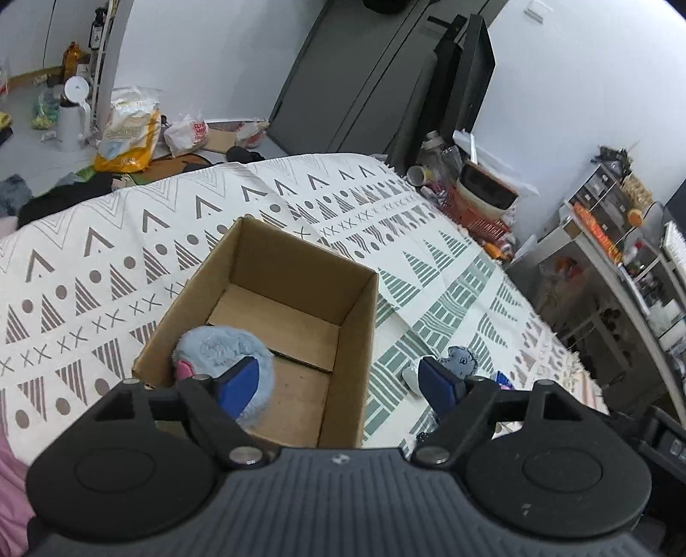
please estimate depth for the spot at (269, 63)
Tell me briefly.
Estimated at 122.5 cm.
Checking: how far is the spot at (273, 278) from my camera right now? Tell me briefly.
That's 33.8 cm.
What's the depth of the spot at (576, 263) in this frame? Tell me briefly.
Roughly 83.0 cm from the viewpoint.
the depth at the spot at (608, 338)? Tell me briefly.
The camera is 74.4 cm from the spot at (608, 338).
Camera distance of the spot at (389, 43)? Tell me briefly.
Roughly 102.9 cm.
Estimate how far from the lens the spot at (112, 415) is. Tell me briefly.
It's roughly 7.0 cm from the lens.
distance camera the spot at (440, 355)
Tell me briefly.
Estimated at 39.0 cm.
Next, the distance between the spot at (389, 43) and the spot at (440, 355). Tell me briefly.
Best guess: 126.6 cm.
